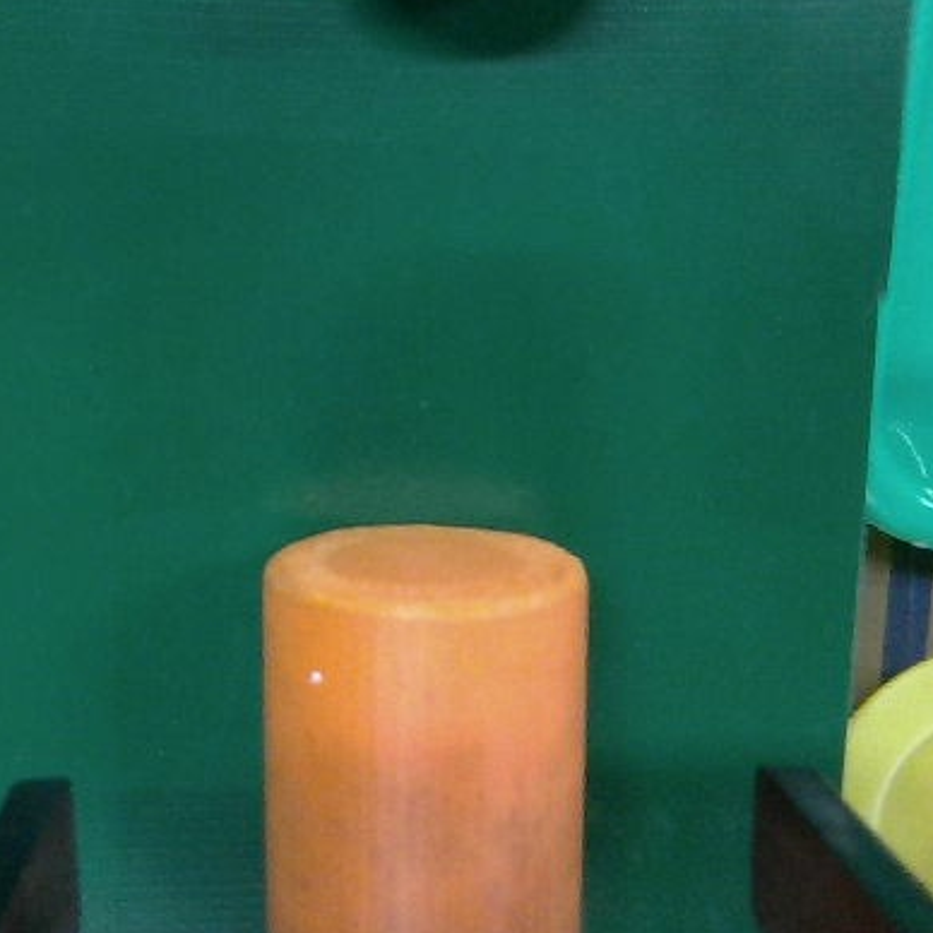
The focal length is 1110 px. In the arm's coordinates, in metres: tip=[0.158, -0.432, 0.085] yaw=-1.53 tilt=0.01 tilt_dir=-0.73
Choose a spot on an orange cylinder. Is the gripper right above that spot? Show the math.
Orange cylinder: pixel (429, 734)
Where the gripper would land: (409, 807)
Gap right in the image ~ 0.001 m
Gap up in the image ~ 0.018 m
Image right, in the arm's axes = (cos(yaw), sin(yaw)) = (cos(-1.53), sin(-1.53)) = (0.041, -0.999)
Image up, in the arm's axes = (-sin(yaw), cos(yaw)) = (0.999, 0.041)
Move = gap right * image right + gap up * image up = 0.001 * (0.041, -0.999) + 0.018 * (0.999, 0.041) = (0.018, 0.000) m
Target = tip + move = (0.158, -0.432) + (0.018, 0.000) = (0.176, -0.432) m
Distance to move = sqrt(0.018**2 + 0.000**2) = 0.018 m
Lined up (within 0.02 m)? 0.018 < 0.02, so yes
